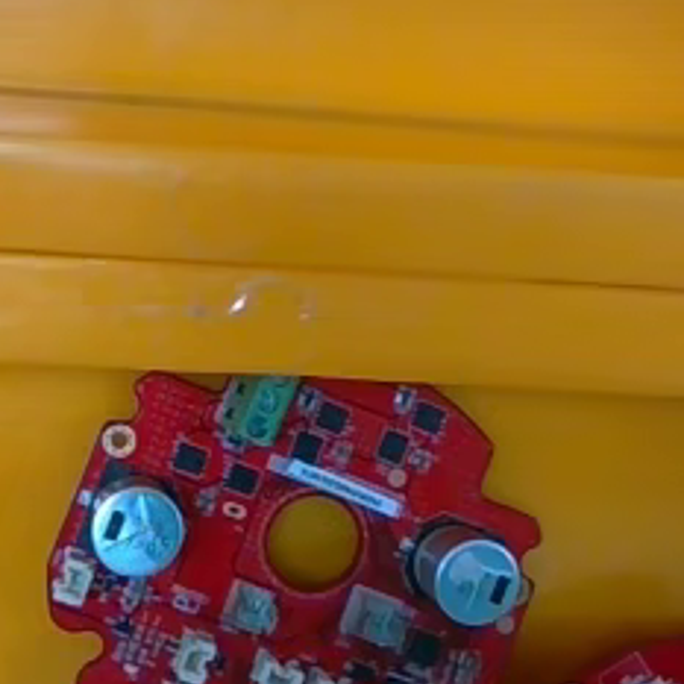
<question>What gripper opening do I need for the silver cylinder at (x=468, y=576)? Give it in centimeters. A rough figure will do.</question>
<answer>About 2 centimeters.</answer>
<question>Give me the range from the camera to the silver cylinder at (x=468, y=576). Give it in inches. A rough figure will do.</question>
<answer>About 8 inches.</answer>
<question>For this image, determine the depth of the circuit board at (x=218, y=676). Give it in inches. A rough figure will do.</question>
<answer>About 9 inches.</answer>
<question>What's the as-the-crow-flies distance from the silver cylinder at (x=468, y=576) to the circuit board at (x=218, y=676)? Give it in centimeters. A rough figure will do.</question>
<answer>About 5 centimeters.</answer>
